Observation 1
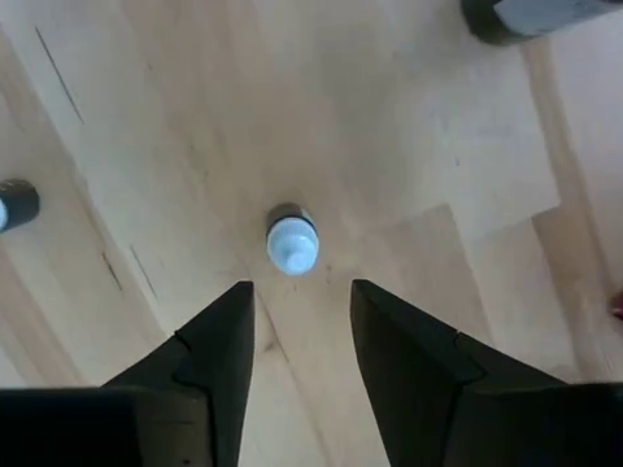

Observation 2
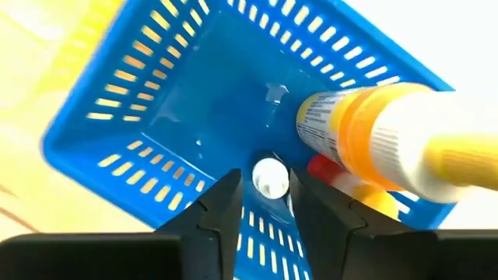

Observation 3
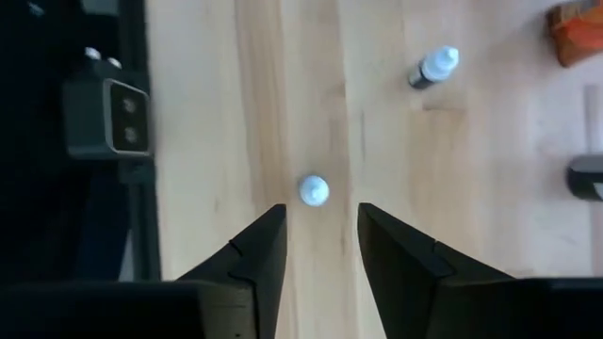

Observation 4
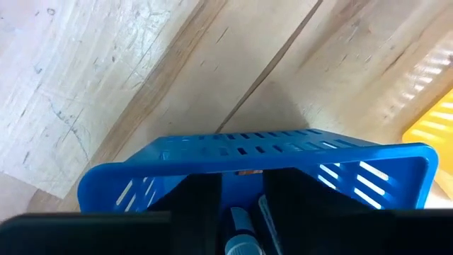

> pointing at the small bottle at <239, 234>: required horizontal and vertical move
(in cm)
Left: 0.3 centimetres, down: 3.1 centimetres
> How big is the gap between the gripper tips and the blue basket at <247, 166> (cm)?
Approx. 3.8 centimetres
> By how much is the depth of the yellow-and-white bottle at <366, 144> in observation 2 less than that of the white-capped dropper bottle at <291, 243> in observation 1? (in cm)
5.8 centimetres
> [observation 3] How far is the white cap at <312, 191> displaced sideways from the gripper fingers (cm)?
Left: 0.2 centimetres
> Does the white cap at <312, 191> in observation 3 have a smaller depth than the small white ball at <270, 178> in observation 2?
No
